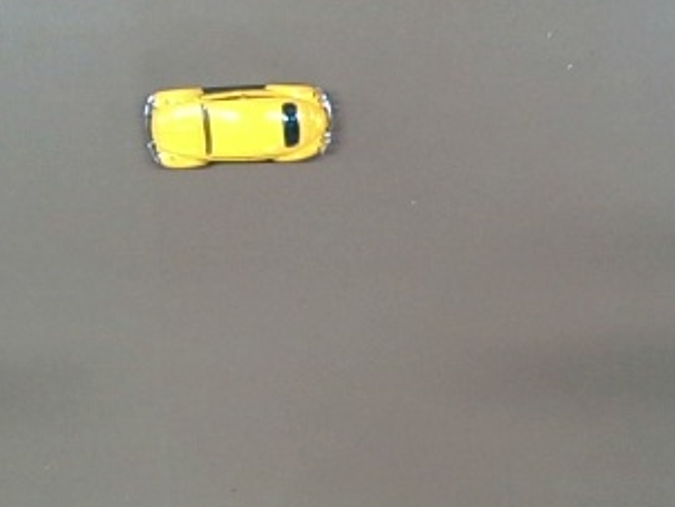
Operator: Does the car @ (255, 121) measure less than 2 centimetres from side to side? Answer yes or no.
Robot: no
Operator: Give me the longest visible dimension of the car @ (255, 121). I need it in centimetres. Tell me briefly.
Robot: Maybe 11.1 centimetres.
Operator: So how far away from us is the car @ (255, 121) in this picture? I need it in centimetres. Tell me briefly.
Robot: 50.6 centimetres.
